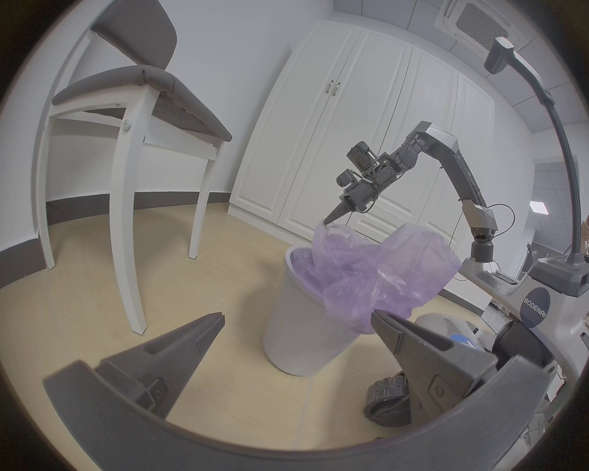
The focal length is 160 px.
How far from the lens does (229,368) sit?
0.827 feet

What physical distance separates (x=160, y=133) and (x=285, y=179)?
83.8 cm

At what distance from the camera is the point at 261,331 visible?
14.79 inches

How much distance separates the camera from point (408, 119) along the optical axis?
2.264ft

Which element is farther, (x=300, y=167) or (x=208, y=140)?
(x=300, y=167)

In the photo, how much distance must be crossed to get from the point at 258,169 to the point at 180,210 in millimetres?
554

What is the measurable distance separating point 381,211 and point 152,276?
1082 mm

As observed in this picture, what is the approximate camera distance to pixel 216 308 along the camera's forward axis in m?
0.382

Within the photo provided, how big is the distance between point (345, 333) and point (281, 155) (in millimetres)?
980

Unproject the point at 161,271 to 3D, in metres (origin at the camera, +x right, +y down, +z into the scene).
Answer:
(-0.405, 0.108, 0.393)

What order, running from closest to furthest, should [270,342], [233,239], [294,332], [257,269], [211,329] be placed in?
1. [211,329]
2. [294,332]
3. [270,342]
4. [257,269]
5. [233,239]

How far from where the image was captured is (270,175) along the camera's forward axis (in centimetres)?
97.4

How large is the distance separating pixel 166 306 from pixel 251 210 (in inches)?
32.44

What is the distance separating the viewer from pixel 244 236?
0.879 meters

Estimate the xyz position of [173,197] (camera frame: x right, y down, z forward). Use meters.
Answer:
(-0.736, -0.239, 0.816)

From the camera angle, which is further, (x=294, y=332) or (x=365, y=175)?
(x=365, y=175)

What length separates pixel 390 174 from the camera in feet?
1.070

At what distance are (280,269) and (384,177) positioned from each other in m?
0.553

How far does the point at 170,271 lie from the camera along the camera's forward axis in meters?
0.414

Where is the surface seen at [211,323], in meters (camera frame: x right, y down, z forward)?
(-0.047, 0.051, 0.078)

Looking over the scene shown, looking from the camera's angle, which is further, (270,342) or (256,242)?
(256,242)

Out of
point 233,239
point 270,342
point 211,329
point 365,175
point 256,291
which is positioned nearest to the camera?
point 211,329

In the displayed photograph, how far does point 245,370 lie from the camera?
0.861ft
